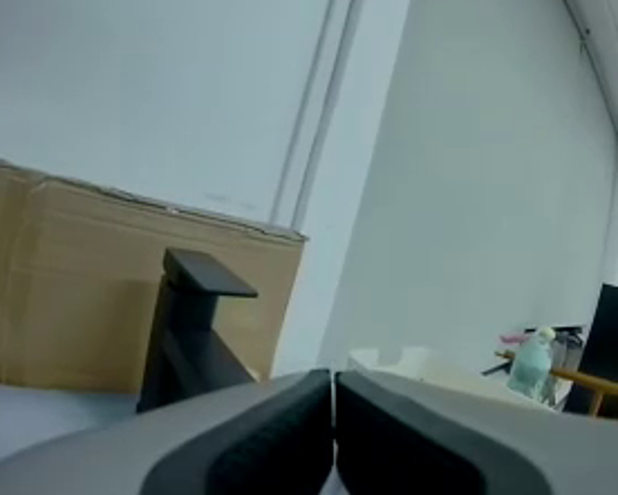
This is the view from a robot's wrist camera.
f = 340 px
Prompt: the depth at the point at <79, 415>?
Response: 27.8 centimeters

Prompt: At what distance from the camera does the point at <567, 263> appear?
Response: 206.9 centimeters

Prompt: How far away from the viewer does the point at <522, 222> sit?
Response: 140.8 centimeters

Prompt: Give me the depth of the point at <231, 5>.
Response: 34.9 centimeters

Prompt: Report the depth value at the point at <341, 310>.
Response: 83.4 centimeters

